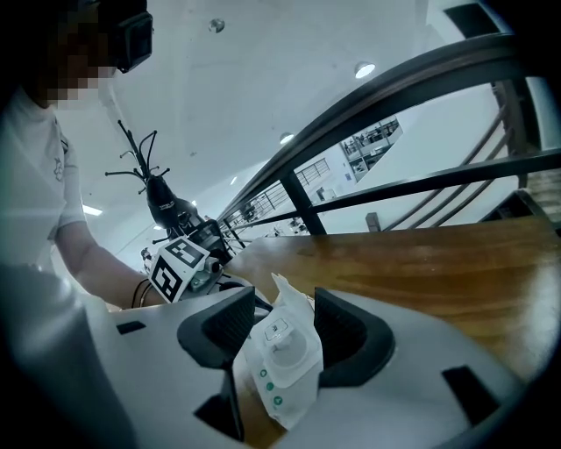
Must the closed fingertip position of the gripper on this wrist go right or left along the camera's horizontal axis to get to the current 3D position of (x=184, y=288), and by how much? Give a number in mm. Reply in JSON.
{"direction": "left", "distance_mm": 129}

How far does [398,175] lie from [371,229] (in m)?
0.830

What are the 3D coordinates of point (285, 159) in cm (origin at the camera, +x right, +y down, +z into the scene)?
(1.0, -20.7, 40.9)

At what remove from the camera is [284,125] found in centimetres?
451.6

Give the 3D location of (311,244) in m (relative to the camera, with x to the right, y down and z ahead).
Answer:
(0.086, 0.064, 0.380)

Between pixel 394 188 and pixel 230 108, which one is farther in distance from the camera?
pixel 230 108

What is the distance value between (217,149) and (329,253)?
4.523 m

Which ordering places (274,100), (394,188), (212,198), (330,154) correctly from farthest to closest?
(330,154) > (212,198) > (274,100) > (394,188)

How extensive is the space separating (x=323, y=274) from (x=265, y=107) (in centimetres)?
484.3

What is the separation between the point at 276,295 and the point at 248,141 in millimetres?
4969

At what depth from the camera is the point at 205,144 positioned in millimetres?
3194

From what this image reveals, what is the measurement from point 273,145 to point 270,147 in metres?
0.193

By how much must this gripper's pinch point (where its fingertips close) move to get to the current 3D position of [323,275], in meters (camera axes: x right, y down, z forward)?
(0.088, 0.053, 0.140)

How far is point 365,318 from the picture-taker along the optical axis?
0.174 ft

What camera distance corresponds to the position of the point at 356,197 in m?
0.337

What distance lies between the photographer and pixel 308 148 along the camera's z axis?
1.094 feet

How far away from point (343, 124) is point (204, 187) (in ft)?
15.930

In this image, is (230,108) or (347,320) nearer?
(347,320)

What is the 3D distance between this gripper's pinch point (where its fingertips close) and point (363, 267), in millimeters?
184

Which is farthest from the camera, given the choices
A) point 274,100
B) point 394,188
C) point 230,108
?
point 274,100

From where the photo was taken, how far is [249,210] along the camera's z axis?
16.121ft

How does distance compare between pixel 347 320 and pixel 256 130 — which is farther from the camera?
pixel 256 130

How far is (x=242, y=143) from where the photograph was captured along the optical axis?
156.75 inches

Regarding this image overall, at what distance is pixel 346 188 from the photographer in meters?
6.676

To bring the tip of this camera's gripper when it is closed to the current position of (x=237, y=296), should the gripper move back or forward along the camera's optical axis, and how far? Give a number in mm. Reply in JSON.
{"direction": "back", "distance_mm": 18}

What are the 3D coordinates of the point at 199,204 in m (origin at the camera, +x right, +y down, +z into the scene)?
(-2.978, -0.634, 4.299)

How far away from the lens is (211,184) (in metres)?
4.263
